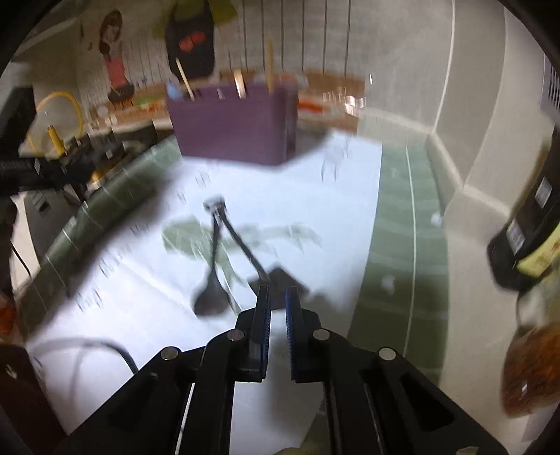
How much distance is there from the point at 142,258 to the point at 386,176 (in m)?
0.329

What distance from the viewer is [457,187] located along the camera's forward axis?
0.183m

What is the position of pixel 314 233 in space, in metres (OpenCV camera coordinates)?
(0.035, -0.005, 0.210)

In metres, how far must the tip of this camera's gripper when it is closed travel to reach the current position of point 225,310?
0.057

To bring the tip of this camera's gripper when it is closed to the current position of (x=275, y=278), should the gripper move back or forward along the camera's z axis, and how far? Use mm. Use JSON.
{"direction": "forward", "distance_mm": 50}

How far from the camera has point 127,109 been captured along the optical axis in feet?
1.723

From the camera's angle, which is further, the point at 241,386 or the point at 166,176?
the point at 166,176

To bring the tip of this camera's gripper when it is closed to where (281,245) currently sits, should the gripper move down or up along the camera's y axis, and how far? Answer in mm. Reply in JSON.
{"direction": "up", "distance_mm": 30}

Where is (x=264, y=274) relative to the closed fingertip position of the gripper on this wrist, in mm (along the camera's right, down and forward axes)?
(-14, -6, 53)

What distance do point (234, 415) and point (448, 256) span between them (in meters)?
0.231

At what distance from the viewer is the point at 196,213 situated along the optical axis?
0.232 m

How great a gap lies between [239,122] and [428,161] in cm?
29.7

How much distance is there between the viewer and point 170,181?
27.8 centimetres

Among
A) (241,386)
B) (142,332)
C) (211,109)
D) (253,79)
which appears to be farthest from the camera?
(253,79)

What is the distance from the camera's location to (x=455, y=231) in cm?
20.4

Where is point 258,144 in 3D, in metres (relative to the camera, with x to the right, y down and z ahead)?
(-0.027, -0.120, 0.258)

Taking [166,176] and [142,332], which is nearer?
[142,332]

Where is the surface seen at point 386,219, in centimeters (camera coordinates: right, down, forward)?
(12.0, -2.0, 21.9)

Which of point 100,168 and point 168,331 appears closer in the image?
point 168,331

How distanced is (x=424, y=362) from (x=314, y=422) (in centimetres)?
9.2

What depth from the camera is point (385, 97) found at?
0.294 metres

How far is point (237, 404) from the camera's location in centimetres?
11.2

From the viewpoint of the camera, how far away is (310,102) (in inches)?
13.98

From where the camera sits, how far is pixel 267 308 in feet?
0.333

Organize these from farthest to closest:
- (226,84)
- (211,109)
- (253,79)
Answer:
(253,79) → (226,84) → (211,109)

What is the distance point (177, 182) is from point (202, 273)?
0.536 ft

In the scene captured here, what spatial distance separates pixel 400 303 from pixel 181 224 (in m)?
0.231
